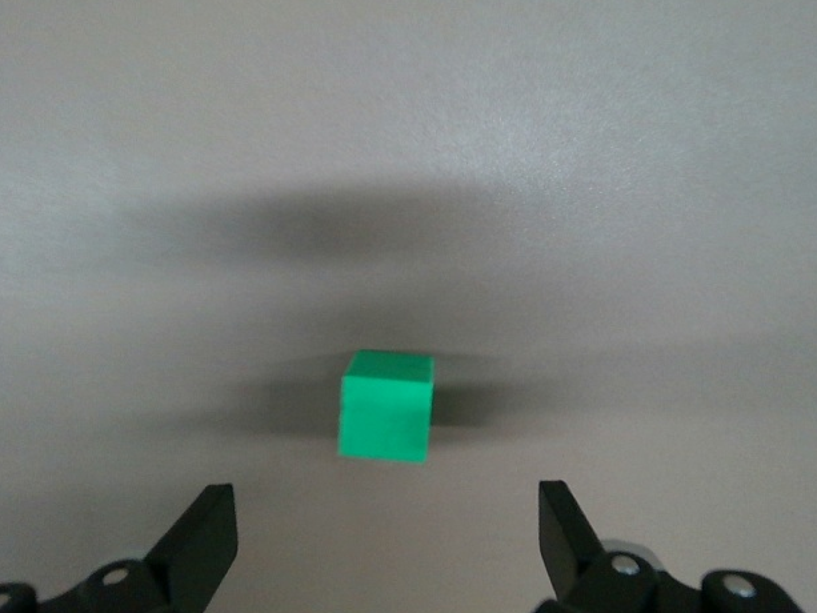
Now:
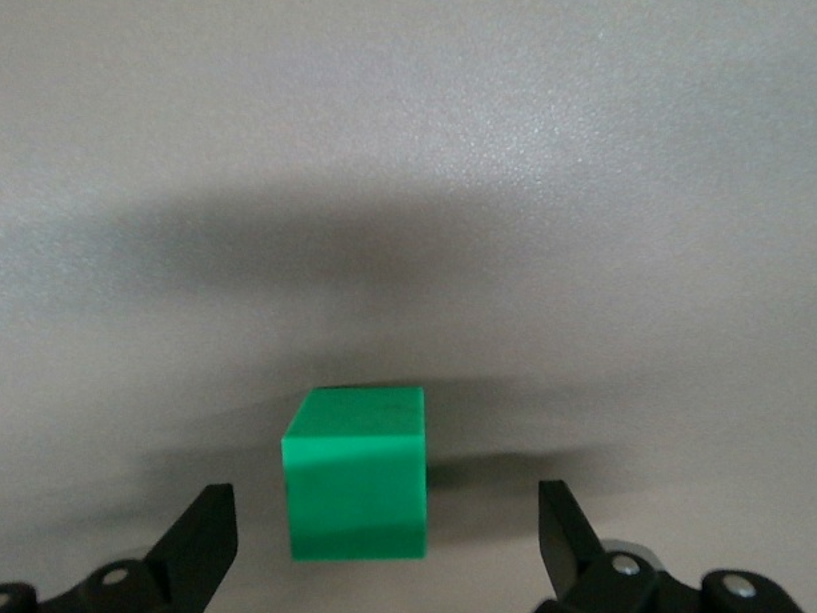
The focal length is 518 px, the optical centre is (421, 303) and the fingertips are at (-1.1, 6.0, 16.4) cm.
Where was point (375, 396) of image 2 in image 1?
[400, 354]
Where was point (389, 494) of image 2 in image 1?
[406, 419]
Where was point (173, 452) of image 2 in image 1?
[258, 383]
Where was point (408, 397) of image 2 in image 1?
[422, 361]
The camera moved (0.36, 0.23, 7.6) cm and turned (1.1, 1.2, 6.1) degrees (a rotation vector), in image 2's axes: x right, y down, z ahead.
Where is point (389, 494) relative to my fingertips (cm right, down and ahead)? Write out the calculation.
Match in image 1: (406, 419)
Lens distortion: small
Corrected for the turn = (406, 419) rotated by (-1.1, -1.2, -6.1) degrees = (408, 431)
Disparity in y = 431 - 494 = -63 px
Pixels from centre = 431 - 303 = 128 px
Depth = (focal length · move down - pixels from centre · move ahead) / disparity = (518 · 0.23 - 128 · 7.6) / (-63) = (119.14 - 972.8) / (-63) = -853.66 / (-63) = 13.6 cm
Right of the camera = (x - centre x) · depth / focal length = (389 - 421) · 13.6 / 518 = -0.8 cm
Down from the camera = (y - centre y) · depth / focal length = (494 - 303) · 13.6 / 518 = 5.0 cm
Offset = (right, down, depth) - fingertips = (-0.8, 5.0, 13.6) - (-1.1, 6.0, 16.4) = (0.3, -1.0, -2.8) cm
Between the fingers? maybe
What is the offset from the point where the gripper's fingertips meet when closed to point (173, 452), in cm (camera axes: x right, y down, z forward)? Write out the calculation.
Match in image 1: (258, 383)
Lens distortion: small
Corrected for the turn = (258, 383) rotated by (-1.1, -1.2, -6.1) degrees = (256, 411)
Disparity in x = 256 - 173 = 83 px
Pixels from centre = 256 - 421 = -165 px
Depth = (focal length · move right - pixels from centre · move ahead) / disparity = (518 · 0.36 - (-165) · 7.6) / 83 = (186.48 - (-1254)) / 83 = 1440.48 / 83 = 17.4 cm
Right of the camera = (x - centre x) · depth / focal length = (173 - 421) · 17.4 / 518 = -8.3 cm
Down from the camera = (y - centre y) · depth / focal length = (452 - 303) · 17.4 / 518 = 5.0 cm
Offset = (right, down, depth) - fingertips = (-8.3, 5.0, 17.4) - (-1.1, 6.0, 16.4) = (-7.2, -1.0, 1.0) cm
Between the fingers? no
